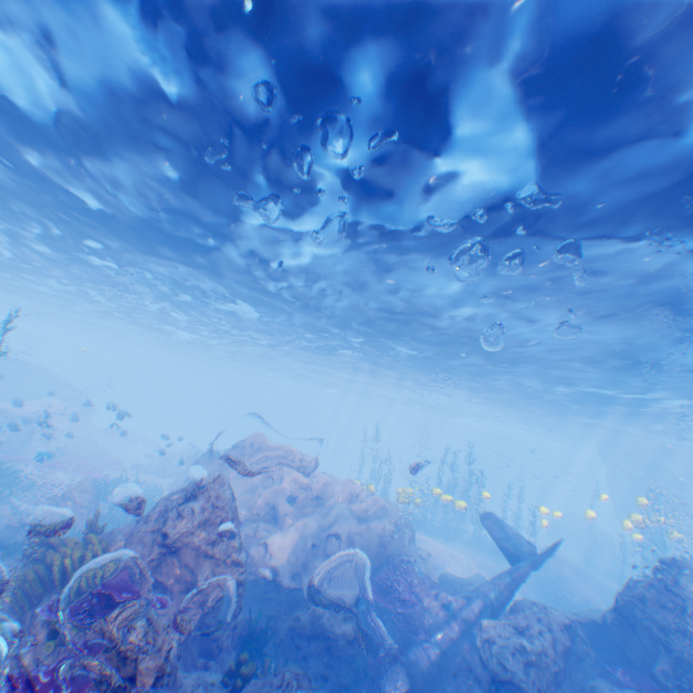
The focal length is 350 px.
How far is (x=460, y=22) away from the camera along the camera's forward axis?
536cm

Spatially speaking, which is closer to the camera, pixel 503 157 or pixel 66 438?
pixel 503 157

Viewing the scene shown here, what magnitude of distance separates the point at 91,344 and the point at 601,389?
8594cm

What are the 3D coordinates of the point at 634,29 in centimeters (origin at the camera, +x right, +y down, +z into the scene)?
(406, -446, 497)

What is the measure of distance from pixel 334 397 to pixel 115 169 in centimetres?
5928

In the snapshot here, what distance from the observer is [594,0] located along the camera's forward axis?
188 inches

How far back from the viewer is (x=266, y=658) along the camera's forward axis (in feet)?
27.6

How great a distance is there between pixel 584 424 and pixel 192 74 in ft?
140

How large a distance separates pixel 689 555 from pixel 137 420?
3266 inches

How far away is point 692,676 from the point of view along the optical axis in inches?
347

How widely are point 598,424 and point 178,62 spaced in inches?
1647

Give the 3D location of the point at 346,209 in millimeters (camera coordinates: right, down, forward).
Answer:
(2, -4036, 10424)

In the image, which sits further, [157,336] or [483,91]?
[157,336]

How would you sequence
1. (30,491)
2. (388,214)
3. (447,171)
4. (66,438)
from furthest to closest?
(66,438)
(30,491)
(388,214)
(447,171)

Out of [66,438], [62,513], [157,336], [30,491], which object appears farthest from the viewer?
[157,336]

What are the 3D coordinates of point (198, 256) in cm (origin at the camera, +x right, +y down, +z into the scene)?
(-681, -413, 1633)

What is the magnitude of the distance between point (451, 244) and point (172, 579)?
11.5 m

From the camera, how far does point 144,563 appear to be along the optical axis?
25.6 feet

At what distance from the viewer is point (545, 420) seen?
39.4 metres

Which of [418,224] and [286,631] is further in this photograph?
[286,631]

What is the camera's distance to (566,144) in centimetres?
688

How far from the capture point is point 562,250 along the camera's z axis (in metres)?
10.0

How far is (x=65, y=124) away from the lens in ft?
31.4
